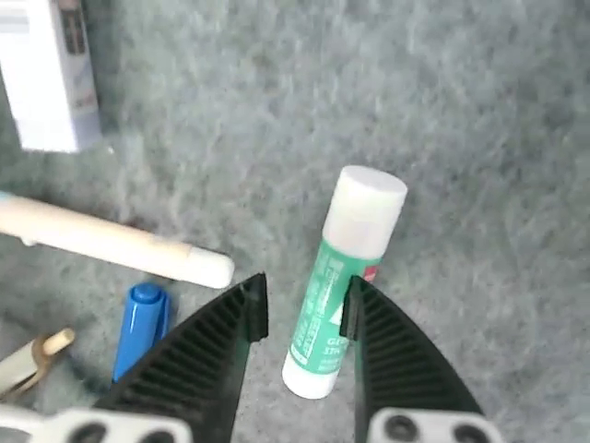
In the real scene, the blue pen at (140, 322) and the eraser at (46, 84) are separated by 8.0 cm, point to point.
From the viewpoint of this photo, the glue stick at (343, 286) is 13.5 cm away.
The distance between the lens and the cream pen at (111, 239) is 13.4 cm.
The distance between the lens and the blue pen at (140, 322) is 14.4 cm.
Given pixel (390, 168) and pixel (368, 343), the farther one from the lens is pixel (390, 168).
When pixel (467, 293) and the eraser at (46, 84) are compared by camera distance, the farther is pixel (467, 293).
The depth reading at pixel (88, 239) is 13.4 cm.
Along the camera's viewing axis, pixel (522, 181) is 13.0 cm out.
